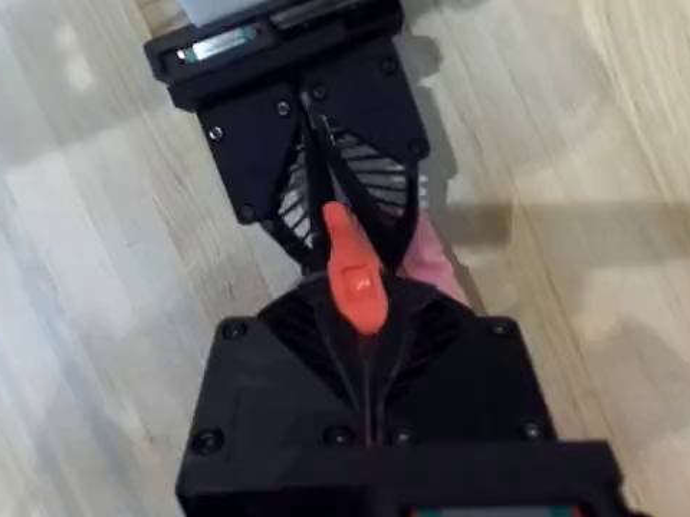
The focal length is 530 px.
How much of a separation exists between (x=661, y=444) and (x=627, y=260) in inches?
4.19

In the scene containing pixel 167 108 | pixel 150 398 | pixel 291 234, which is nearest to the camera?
pixel 291 234

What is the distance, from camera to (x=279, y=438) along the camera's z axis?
0.132 m

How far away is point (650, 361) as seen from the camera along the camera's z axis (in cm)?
28.8

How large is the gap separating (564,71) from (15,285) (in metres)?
0.375

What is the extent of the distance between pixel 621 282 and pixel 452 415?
19.7cm

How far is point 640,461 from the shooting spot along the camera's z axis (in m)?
0.294

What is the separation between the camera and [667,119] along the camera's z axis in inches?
10.82

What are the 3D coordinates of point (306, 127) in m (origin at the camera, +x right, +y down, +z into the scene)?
(-0.016, -0.056, 0.225)

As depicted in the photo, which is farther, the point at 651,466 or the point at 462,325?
the point at 651,466

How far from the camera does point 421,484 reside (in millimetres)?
105

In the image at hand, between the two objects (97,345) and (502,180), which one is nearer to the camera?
(502,180)

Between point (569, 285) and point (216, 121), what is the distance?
0.681 ft

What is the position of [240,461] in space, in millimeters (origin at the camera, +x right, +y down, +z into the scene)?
(-23, 45, 117)

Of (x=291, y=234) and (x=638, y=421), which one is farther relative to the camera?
(x=638, y=421)

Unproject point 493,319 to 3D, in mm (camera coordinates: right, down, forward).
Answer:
(48, 20, 167)

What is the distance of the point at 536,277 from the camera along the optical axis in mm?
296

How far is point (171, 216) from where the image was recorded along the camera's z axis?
33.9cm

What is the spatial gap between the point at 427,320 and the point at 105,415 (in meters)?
0.281

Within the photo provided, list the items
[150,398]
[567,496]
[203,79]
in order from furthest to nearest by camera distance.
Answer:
[150,398], [203,79], [567,496]

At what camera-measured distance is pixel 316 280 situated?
0.188 meters

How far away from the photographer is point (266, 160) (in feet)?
0.743

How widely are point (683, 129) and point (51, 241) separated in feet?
1.283
